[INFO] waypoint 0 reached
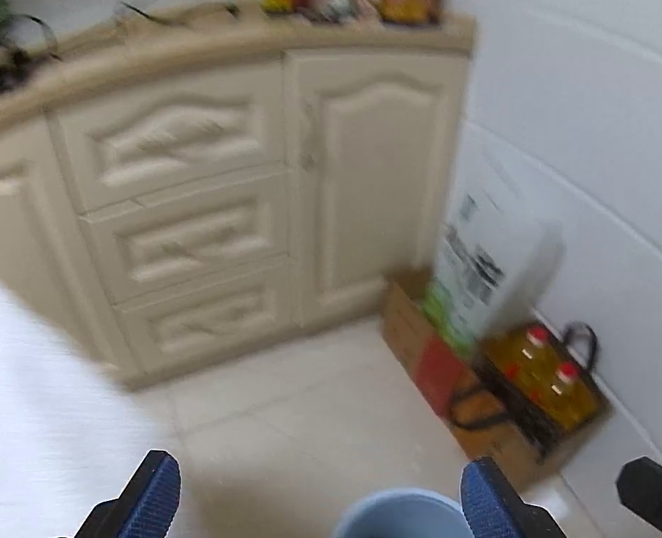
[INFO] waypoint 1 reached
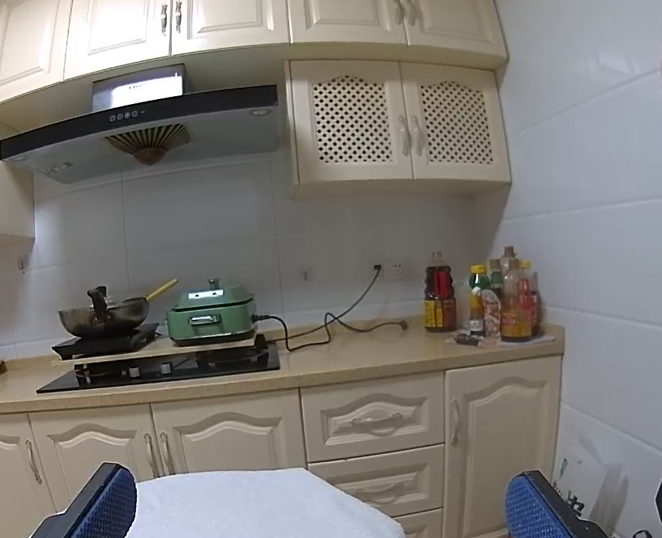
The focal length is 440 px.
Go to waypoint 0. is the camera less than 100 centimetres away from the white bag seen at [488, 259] yes
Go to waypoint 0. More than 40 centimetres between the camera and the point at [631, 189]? yes
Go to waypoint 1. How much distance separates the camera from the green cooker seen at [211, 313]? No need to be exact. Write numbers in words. one hundred twenty-six centimetres
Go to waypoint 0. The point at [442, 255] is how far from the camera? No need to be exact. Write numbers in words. ninety-seven centimetres
